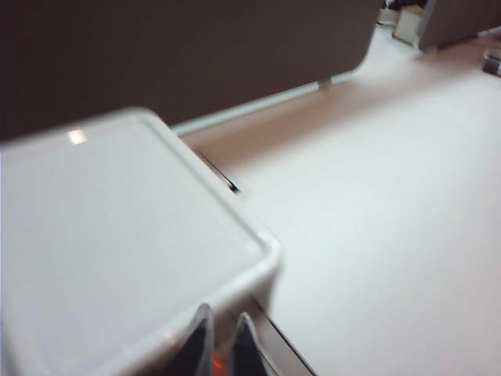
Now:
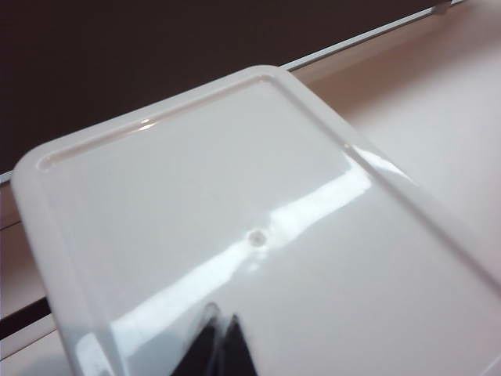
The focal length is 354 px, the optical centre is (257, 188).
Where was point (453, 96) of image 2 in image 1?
[326, 148]
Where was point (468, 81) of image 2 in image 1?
[339, 138]
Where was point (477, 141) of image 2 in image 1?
[340, 179]
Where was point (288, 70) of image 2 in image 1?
[201, 126]
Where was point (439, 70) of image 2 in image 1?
[318, 130]
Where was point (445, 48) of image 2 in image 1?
[325, 115]
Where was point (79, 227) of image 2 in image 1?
out of view
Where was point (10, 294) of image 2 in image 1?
out of view
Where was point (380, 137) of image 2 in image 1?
[267, 176]
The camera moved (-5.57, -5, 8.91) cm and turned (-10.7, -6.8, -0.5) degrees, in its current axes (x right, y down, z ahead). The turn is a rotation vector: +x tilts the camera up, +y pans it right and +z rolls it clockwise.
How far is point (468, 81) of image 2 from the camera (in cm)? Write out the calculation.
In image 1: (339, 138)
Lens distortion: small
Without the rotation = (339, 138) rotated by (10.7, 6.8, 0.5) degrees = (391, 66)
Disparity in x = 391 - 468 = -77 px
Pixels from centre = 391 - 257 = 134 px
Depth = (focal length * move right - pixels from centre * move ahead) / disparity = (354 * (-5.57) - 134 * 8.91) / (-77) = (-1971.78 - 1193.94) / (-77) = -3165.72 / (-77) = 41.1 cm
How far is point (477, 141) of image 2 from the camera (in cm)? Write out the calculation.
In image 1: (340, 179)
Lens distortion: small
Without the rotation = (340, 179) rotated by (10.7, 6.8, 0.5) degrees = (389, 111)
Disparity in x = 389 - 477 = -88 px
Pixels from centre = 389 - 257 = 132 px
Depth = (focal length * move right - pixels from centre * move ahead) / disparity = (354 * (-5.57) - 132 * 8.91) / (-88) = (-1971.78 - 1176.12) / (-88) = -3147.9 / (-88) = 35.8 cm
